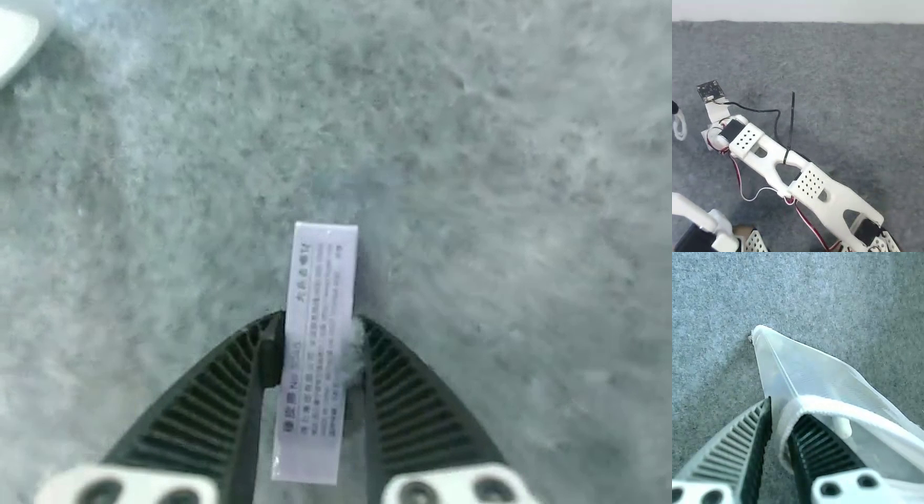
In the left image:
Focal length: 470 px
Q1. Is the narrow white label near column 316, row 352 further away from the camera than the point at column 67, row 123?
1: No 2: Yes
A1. 1

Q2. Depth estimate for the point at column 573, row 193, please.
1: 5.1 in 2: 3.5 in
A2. 1

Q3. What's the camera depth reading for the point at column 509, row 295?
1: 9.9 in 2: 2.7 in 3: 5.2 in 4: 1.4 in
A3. 3

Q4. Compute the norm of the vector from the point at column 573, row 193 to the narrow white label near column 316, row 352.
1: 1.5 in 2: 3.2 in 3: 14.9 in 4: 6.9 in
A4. 2

